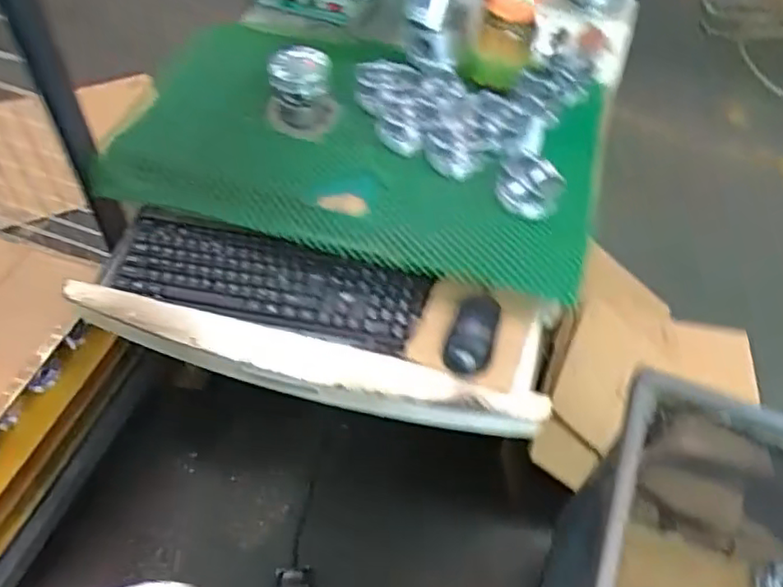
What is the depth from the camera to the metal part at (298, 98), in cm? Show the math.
Edges: (301, 45), (301, 139)
True size parallel to the image plane ~ 13.7 cm
Size in the image = 139 - 45 = 94 px
Focal length ~ 640 px
Distance from the camera = focal length * true size / size in the image = 640 * 13.7 / 94 = 93.3 cm
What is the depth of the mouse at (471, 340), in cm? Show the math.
Edges: (482, 293), (463, 376)
True size parallel to the image plane ~ 10.7 cm
Size in the image = sqrt((482 - 463)**2 + (376 - 293)**2) = 85 px
Distance from the camera = focal length * true size / size in the image = 640 * 10.7 / 85 = 80.6 cm
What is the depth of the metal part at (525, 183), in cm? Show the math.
Edges: (495, 187), (565, 187)
True size parallel to the image plane ~ 9.6 cm
Size in the image = 565 - 495 = 70 px
Distance from the camera = focal length * true size / size in the image = 640 * 9.6 / 70 = 87.8 cm
